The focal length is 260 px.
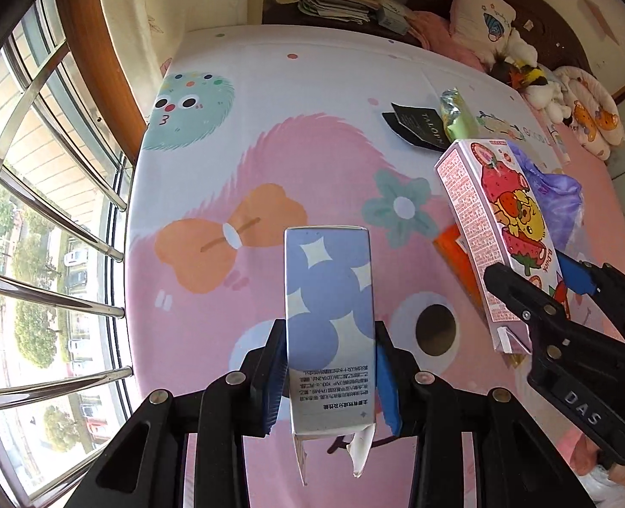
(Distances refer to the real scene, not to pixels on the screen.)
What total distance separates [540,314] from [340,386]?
0.091 metres

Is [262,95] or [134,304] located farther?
[262,95]

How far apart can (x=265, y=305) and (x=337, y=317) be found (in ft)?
0.264

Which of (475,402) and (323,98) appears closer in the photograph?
(475,402)

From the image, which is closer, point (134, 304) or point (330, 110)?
point (134, 304)

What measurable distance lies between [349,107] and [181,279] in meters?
0.212

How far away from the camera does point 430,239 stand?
0.200 metres

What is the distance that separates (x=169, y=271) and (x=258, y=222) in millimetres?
71

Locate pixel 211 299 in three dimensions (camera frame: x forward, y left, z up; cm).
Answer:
(16.0, 6.6, -2.9)

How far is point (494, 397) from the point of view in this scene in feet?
0.180

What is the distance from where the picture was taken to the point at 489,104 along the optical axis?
30.3 centimetres

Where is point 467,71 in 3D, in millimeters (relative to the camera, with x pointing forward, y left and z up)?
(327, -270, 335)

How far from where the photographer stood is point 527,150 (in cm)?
29.0

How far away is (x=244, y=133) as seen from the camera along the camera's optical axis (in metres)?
0.200

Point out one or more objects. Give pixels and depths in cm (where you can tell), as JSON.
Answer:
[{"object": "barred window", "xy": [38, 228]}, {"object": "strawberry-and-duck carton", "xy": [501, 211], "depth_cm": 12.3}]

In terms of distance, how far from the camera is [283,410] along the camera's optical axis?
148 millimetres

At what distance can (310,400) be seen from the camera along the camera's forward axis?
8.9 centimetres

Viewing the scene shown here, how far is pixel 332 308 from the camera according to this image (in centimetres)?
9.6
